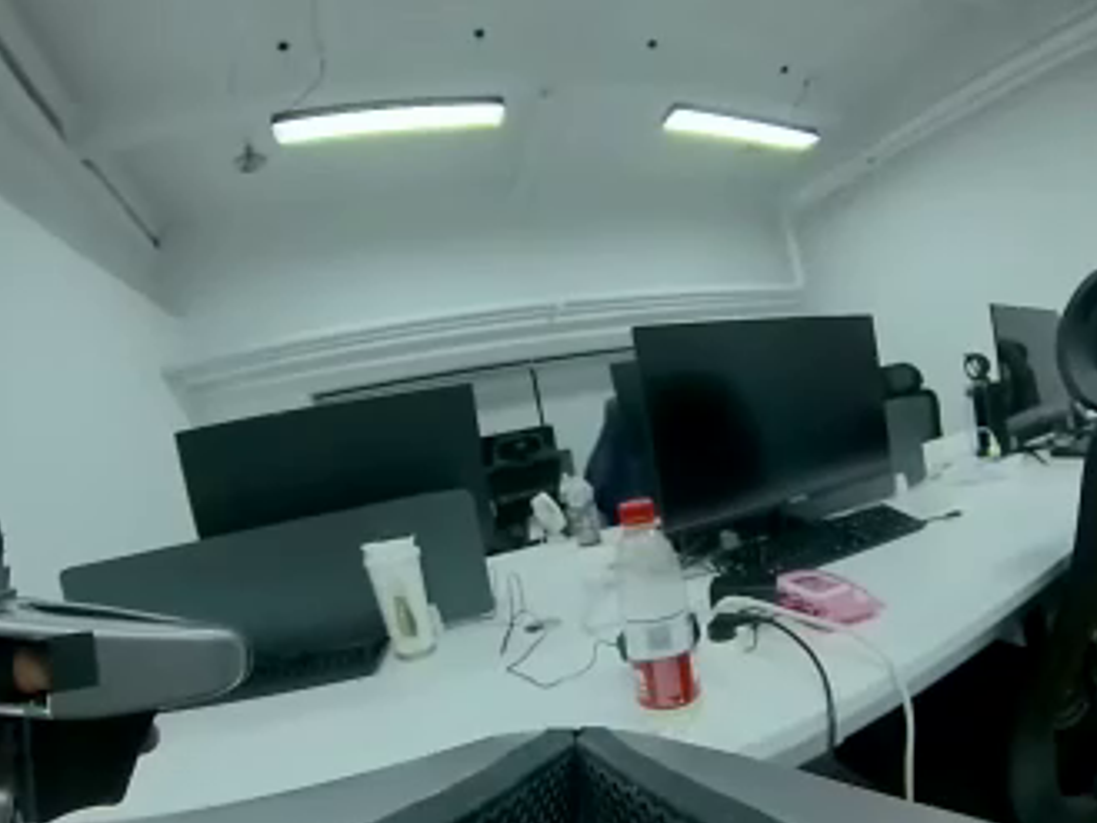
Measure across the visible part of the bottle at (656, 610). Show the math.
True size ≈ 19.0 cm
Endpoints: (645, 503), (667, 708)
Size in the image = √((667 - 645)² + (708 - 503)²) = 206 px
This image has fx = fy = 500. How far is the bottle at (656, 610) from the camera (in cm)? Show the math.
Distance = focal length × true size / size in the image = 500 × 19.0 / 206 = 46.1 cm
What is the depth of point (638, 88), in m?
2.813
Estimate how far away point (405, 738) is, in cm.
52.3
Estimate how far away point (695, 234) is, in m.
3.785
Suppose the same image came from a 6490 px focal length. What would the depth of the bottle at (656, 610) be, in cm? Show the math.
Distance = focal length × true size / size in the image = 6490 × 19.0 / 206 = 598.6 cm
